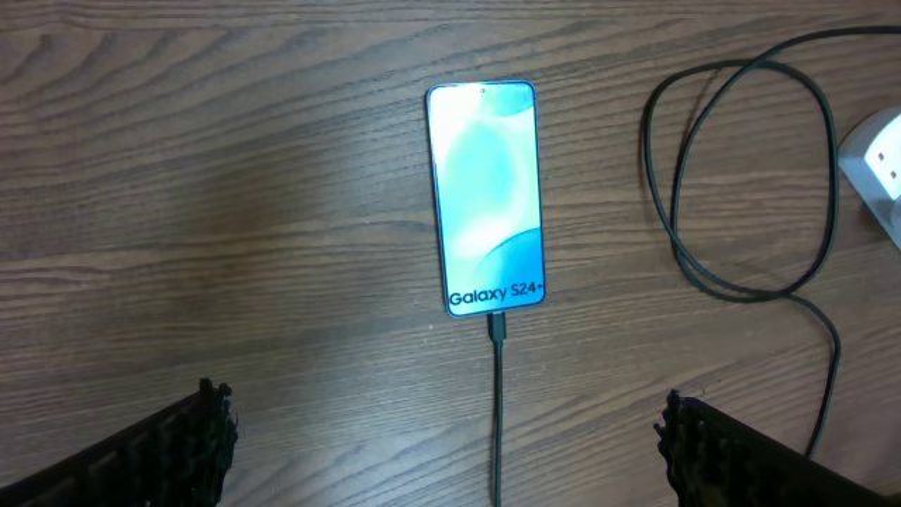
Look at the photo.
> How much does the wrist need to advance for the fingertips to be even with the white adapter at x=870, y=147? In millimeters, please. No need to be exact. Answer in JSON.
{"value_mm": 295}
> distance left right from fingers to the white adapter at x=870, y=147? In millimeters, please. No need to be exact. Answer in JSON. Use signs: + is right.
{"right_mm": 337}
